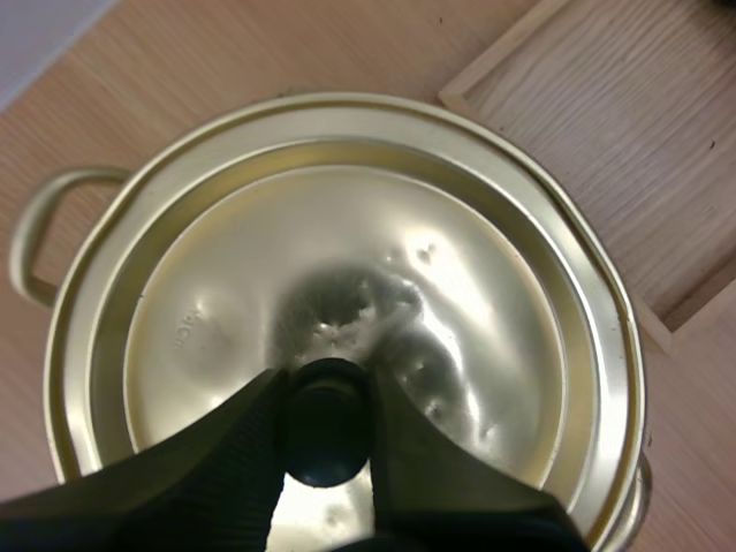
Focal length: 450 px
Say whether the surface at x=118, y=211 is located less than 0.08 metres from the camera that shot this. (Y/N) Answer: N
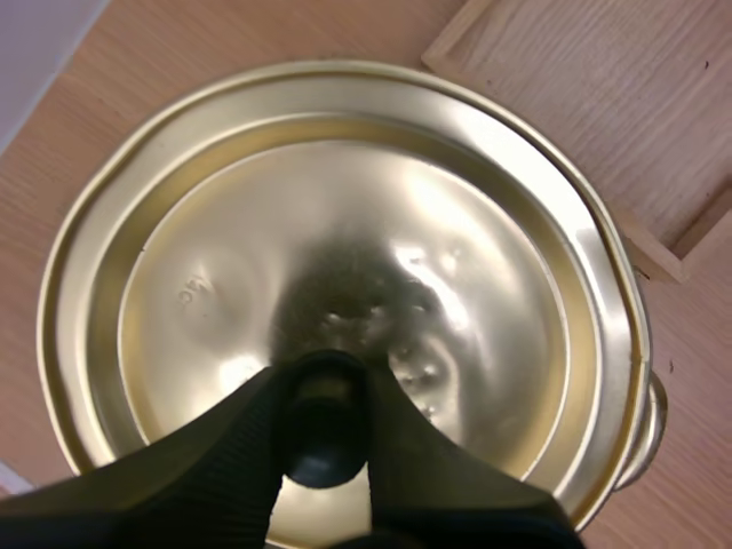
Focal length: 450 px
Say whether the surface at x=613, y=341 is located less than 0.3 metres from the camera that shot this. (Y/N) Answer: Y
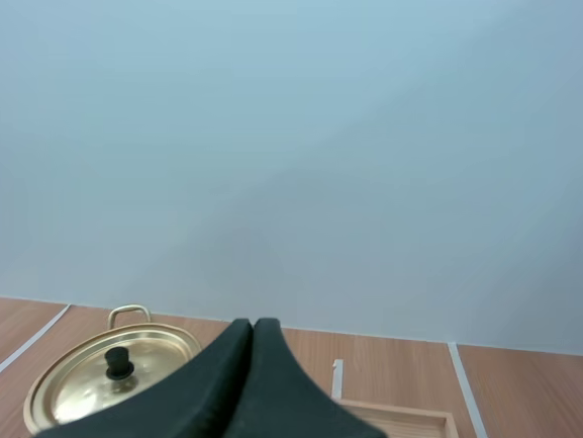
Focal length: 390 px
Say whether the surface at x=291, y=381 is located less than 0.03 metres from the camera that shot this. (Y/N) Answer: N
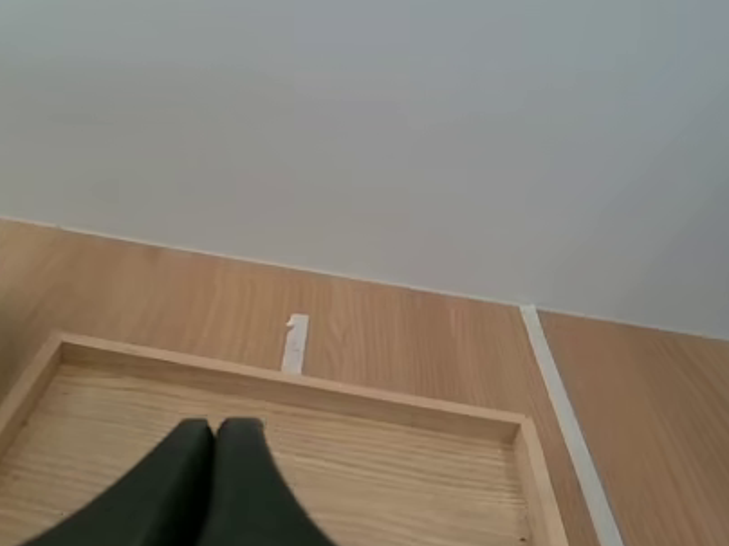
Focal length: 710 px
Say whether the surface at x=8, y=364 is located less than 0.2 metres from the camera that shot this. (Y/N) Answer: N
